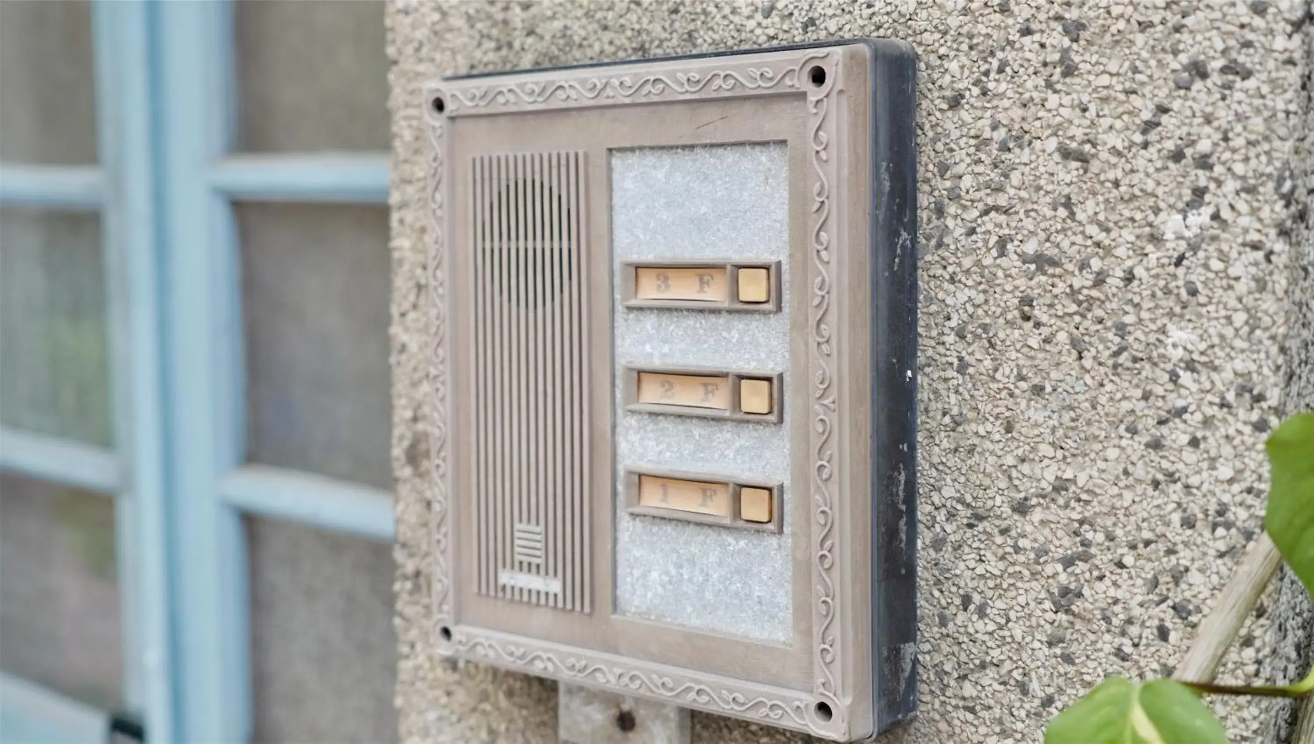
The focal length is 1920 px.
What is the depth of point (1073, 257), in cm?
65.2
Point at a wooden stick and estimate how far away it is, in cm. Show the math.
Location: (1231, 614)
Opposite edges: (1197, 680), (1268, 538)
Apparent size = √((1268 - 1197)² + (680 - 538)²) = 159 px
True size ≈ 5.0 cm
Depth = focal length · true size / apparent size = 1920 · 5.0 / 159 = 60.4 cm
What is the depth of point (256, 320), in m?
1.04
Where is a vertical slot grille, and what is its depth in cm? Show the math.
Location: (530, 380)
Opposite edges: (526, 155), (534, 601)
Apparent size = √((534 - 526)² + (601 - 155)²) = 446 px
True size ≈ 17.3 cm
Depth = focal length · true size / apparent size = 1920 · 17.3 / 446 = 74.5 cm
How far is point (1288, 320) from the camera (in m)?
0.62
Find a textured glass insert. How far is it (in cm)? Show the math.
Location: (702, 230)
Opposite edges: (698, 147), (710, 628)
Apparent size = √((710 - 698)² + (628 - 147)²) = 481 px
True size ≈ 17.6 cm
Depth = focal length · true size / apparent size = 1920 · 17.6 / 481 = 70.3 cm
